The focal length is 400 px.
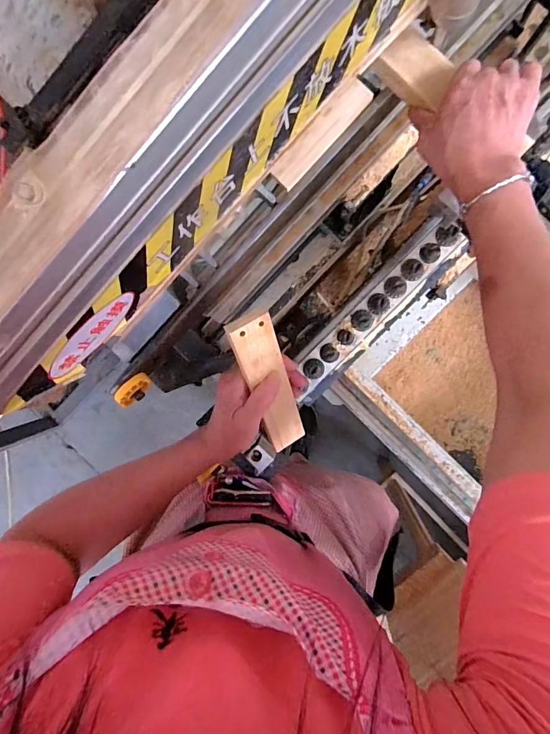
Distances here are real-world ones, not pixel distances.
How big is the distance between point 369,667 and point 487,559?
0.10m

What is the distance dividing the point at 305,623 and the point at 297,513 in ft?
0.98

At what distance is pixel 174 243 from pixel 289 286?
1.834 ft

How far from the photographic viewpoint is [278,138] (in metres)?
0.34

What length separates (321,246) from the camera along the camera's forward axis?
0.85m

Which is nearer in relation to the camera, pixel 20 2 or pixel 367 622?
pixel 367 622

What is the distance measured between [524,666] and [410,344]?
3.942ft

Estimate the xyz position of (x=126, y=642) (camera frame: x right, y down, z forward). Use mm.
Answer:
(-89, 165, 240)

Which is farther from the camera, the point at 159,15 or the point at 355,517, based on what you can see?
the point at 355,517

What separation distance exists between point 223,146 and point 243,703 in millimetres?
338

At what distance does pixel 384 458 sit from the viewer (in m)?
1.35

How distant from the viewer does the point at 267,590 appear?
258mm

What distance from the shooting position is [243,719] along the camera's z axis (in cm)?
19.7

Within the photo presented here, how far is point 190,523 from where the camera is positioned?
51.0cm

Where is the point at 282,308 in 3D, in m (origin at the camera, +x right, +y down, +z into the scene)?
(0.018, -0.132, 0.908)

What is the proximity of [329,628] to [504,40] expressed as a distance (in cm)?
104.0

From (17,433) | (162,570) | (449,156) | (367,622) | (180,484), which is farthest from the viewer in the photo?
(17,433)

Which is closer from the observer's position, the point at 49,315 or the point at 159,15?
the point at 159,15

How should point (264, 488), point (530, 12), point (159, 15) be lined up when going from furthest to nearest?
point (530, 12) > point (264, 488) > point (159, 15)

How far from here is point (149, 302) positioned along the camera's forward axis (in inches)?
15.14

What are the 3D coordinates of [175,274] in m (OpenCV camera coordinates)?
(-0.095, -0.088, 0.380)

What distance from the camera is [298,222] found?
568mm

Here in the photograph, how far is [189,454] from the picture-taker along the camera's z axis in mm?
423
